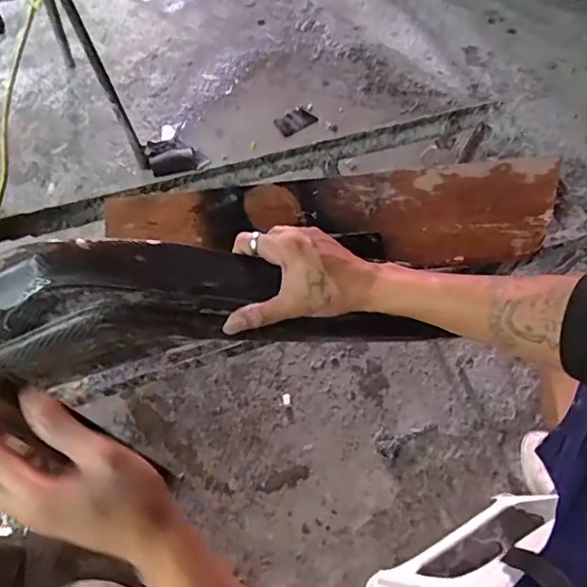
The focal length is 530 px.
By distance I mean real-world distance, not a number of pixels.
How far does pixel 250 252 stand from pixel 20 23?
1.63 metres

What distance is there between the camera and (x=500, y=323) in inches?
16.80

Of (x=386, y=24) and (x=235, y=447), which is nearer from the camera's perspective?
(x=235, y=447)

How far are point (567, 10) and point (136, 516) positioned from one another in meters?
1.89

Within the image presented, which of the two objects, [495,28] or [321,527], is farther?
[495,28]

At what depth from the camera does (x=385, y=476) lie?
107.2cm

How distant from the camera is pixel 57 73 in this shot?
5.240 feet

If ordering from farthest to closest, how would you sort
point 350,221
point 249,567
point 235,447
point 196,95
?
point 196,95, point 235,447, point 249,567, point 350,221

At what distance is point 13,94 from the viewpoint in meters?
1.54

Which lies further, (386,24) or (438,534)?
(386,24)

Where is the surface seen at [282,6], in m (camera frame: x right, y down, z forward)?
(-0.036, -0.906, 1.687)

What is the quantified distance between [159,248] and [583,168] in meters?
1.31

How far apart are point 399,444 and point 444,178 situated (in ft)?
2.07

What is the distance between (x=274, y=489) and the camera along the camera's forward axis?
105.1 cm

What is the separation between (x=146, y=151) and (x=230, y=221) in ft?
2.96

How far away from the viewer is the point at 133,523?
34.2cm

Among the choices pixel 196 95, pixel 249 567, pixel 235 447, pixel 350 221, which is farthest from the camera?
pixel 196 95

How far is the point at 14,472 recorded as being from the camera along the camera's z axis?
0.34 metres

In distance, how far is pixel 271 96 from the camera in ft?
5.01

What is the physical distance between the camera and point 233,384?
3.767 ft

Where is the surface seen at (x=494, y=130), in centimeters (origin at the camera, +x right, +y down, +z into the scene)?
(28.2, -22.9, 75.1)

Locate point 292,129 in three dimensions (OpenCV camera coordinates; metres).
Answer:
(-0.004, -0.458, 1.487)

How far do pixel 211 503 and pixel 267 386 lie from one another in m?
0.26
